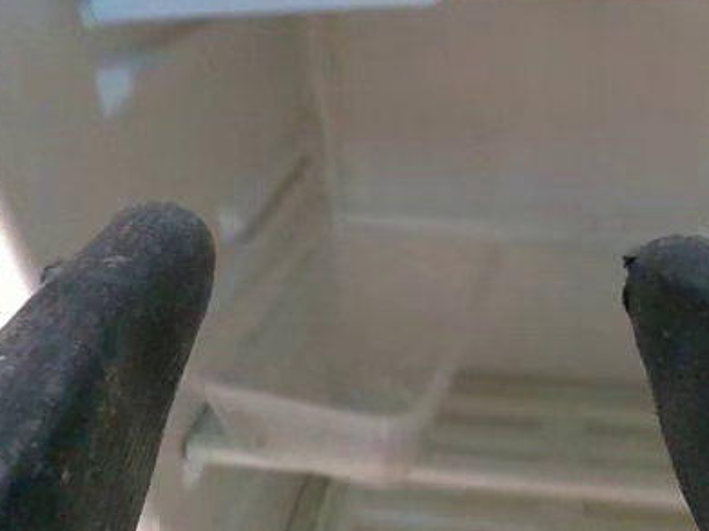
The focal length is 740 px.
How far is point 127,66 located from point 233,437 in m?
0.16

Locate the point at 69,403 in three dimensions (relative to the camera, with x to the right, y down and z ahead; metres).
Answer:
(-0.024, 0.011, 0.062)

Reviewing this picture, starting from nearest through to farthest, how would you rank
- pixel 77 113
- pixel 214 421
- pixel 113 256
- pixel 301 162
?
pixel 113 256
pixel 77 113
pixel 214 421
pixel 301 162

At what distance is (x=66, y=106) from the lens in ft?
0.76

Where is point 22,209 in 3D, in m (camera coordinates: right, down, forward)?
(-0.100, -0.017, 0.218)

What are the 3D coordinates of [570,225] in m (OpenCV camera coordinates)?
(0.142, -0.027, 0.484)

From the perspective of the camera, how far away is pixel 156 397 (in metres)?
0.08

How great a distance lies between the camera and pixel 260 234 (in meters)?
0.39

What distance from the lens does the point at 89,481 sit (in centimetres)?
6.6

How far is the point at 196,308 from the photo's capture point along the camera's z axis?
0.10 m

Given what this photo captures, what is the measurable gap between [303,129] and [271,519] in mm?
229

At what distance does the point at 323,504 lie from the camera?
1.652ft

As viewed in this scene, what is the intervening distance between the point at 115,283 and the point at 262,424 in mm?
246

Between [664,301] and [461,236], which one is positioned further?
[461,236]

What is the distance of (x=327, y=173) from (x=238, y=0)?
0.27m

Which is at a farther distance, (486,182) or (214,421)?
(486,182)

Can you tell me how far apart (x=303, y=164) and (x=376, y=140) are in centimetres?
6.5

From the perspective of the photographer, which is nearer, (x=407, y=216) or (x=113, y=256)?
(x=113, y=256)

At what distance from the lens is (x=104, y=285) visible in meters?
0.07

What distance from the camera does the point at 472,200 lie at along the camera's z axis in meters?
0.49

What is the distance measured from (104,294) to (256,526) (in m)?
0.36

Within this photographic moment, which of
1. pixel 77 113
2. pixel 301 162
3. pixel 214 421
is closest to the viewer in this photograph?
pixel 77 113

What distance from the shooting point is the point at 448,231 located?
50.7 centimetres
